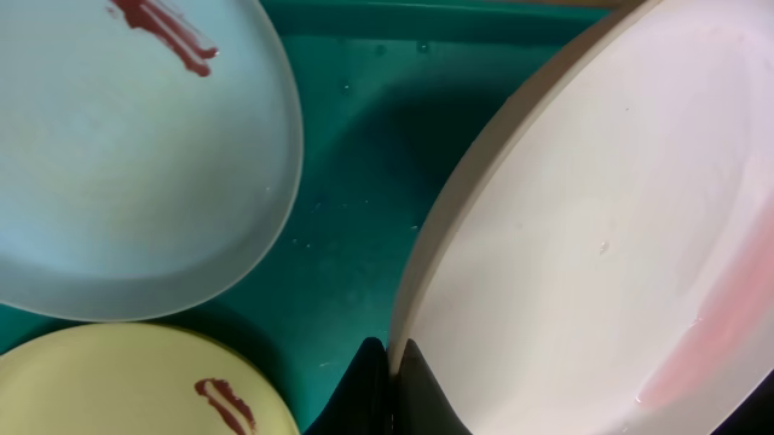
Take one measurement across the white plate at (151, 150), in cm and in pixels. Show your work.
Physical size: about 13.6 cm
Opposite edges: (151, 33), (151, 315)
Size in the image = 315 - 33 = 282 px
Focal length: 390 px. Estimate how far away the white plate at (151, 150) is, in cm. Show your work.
Depth = focal length * physical size / size in the image = 390 * 13.6 / 282 = 18.8 cm
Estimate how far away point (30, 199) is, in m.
0.188
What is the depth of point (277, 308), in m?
0.222
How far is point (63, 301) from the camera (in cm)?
19.7
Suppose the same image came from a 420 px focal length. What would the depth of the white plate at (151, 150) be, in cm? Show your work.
Depth = focal length * physical size / size in the image = 420 * 13.6 / 282 = 20.3 cm
